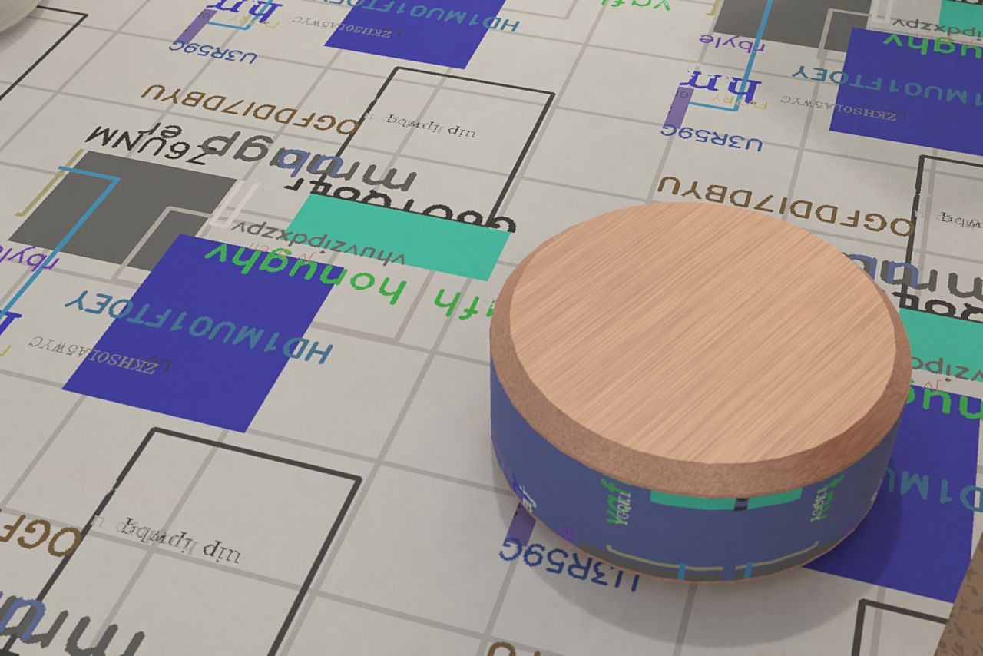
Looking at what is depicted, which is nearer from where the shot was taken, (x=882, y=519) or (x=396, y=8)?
(x=882, y=519)

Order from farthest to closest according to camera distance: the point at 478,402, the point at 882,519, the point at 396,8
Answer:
the point at 396,8
the point at 478,402
the point at 882,519

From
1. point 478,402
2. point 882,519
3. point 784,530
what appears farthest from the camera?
point 478,402

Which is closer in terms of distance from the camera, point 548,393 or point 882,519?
point 548,393

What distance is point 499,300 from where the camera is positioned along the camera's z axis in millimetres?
278

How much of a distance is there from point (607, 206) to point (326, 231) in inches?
2.92

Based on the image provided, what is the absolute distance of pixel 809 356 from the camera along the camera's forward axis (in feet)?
0.858

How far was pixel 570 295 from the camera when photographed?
275mm

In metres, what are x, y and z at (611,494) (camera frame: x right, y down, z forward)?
(0.022, 0.031, 0.249)

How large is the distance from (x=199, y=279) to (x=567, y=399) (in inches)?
4.74

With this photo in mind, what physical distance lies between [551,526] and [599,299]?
0.047m

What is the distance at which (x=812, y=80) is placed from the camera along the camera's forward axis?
0.397m

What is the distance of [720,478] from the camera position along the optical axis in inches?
9.51

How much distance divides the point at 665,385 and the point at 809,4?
0.219m

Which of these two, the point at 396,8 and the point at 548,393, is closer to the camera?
the point at 548,393

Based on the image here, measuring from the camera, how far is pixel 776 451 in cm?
24.4

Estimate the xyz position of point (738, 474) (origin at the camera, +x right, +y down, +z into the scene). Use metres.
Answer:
(0.045, 0.026, 0.242)

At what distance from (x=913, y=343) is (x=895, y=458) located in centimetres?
3.8

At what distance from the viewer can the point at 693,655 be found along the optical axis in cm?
25.3

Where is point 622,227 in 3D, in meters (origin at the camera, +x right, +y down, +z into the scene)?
(0.029, -0.022, 0.291)

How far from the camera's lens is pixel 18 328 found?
320mm

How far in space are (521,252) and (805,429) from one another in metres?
0.112

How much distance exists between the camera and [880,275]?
332mm
